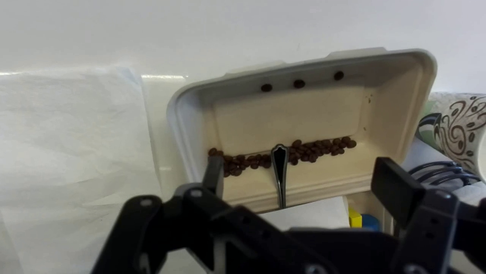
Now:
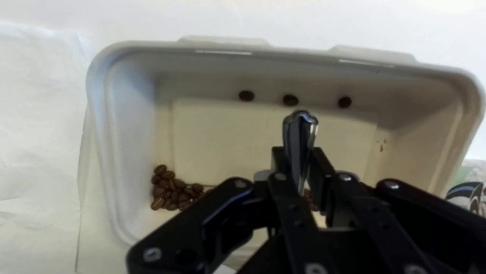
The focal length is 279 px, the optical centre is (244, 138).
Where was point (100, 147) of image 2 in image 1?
[180, 151]
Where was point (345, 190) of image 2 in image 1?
on the gripper
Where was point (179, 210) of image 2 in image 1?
[231, 175]
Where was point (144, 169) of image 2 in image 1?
[203, 154]
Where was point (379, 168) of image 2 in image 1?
[370, 113]
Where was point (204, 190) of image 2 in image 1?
[246, 158]
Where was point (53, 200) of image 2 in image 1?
[141, 189]
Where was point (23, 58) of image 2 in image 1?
[89, 94]
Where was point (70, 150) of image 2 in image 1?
[143, 153]
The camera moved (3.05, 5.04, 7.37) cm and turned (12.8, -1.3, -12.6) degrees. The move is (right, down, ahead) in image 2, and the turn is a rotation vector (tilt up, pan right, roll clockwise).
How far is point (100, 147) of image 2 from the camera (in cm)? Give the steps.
Match in image 1: (180, 151)
Lens distortion: small
Corrected for the turn = (180, 151) rotated by (-12.8, 1.3, 12.6) degrees = (176, 200)
Disparity in x = 176 − 100 = 76 px
Pixels from centre = 176 − 244 = -68 px
Depth = (focal length × move right − pixels from centre × move ahead) ÷ disparity = (279 × 3.05 − (-68) × 7.37) ÷ 76 = (850.95 − (-501.16)) ÷ 76 = 1352.11 ÷ 76 = 17.8 cm
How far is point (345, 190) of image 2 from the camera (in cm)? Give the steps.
Match in image 1: it moves with the camera, so can't triangulate
Depth ≈ 11.4 cm
